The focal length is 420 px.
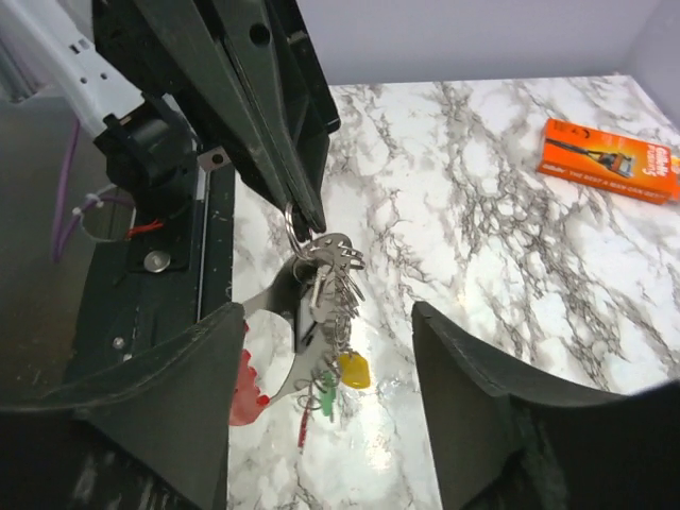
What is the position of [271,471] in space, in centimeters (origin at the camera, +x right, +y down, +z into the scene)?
(-6.4, 19.2, 37.2)

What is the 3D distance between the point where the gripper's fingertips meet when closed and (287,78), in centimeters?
11.4

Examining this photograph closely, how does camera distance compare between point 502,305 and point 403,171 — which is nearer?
point 502,305

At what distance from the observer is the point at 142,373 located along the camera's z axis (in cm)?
8.5

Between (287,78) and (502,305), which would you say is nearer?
(287,78)

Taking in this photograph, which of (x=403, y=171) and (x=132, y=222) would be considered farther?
(x=403, y=171)

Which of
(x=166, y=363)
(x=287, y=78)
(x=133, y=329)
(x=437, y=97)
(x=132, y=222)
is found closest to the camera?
(x=166, y=363)

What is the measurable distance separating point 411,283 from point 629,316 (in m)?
0.25

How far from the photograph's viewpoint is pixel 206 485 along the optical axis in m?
0.11

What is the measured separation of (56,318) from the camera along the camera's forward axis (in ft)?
1.46

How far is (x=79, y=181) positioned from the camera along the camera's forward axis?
55.6 cm

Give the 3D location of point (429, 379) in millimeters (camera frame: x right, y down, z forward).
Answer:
(25, 35, 119)

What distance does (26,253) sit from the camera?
0.49 meters

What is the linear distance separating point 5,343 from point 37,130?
347 millimetres

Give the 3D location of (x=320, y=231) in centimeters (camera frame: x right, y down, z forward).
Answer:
(-0.9, -1.0, 16.3)

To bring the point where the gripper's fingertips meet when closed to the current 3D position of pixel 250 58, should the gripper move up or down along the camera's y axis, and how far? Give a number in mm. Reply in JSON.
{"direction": "up", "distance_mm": 98}

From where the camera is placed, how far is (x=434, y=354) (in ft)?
0.37

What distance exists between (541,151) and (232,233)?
0.47 meters

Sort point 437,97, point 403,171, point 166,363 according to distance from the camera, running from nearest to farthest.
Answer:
1. point 166,363
2. point 403,171
3. point 437,97

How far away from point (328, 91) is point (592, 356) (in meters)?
0.41

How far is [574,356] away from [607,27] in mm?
616

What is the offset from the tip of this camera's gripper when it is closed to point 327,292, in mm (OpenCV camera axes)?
(0, -6, 15)

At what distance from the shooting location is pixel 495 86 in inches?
28.25

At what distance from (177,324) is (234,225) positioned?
0.14 m

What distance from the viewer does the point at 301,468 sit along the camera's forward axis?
374 mm

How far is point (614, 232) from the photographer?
0.54 m

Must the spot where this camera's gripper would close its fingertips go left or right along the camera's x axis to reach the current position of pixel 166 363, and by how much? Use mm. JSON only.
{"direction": "left", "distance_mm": 32}
